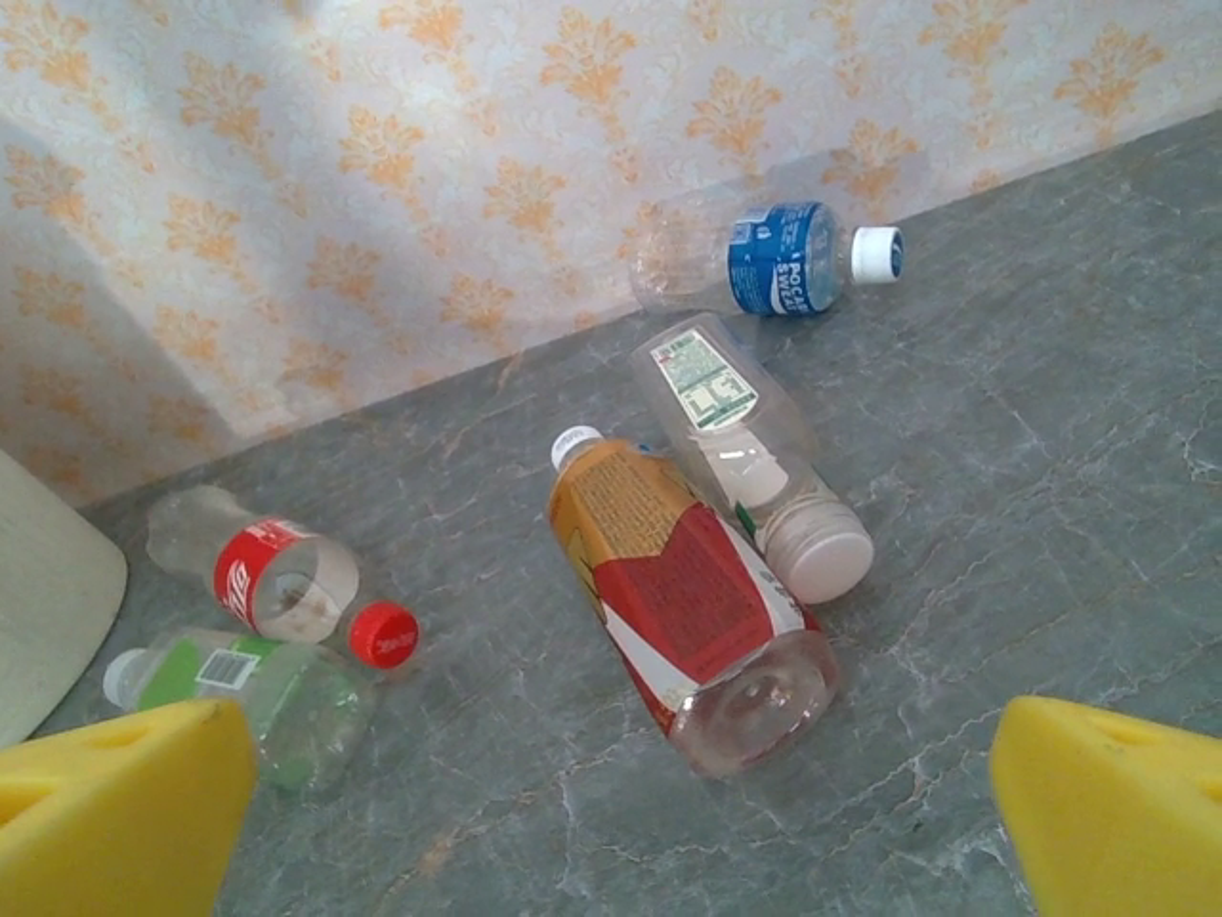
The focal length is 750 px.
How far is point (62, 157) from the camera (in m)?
0.47
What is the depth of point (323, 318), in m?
0.55
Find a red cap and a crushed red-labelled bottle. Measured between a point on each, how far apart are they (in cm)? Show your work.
Red cap: pixel (384, 635), depth ~ 35.1 cm
Crushed red-labelled bottle: pixel (281, 577), depth ~ 38.3 cm
Difference across the image ~ 6.7 cm
Depth difference = 38.3 - 35.1 = 3.2 cm
Distance = sqrt(difference across the image**2 + depth difference**2) = sqrt(6.7**2 + 3.2**2) = 7.4 cm
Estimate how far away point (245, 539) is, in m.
0.41
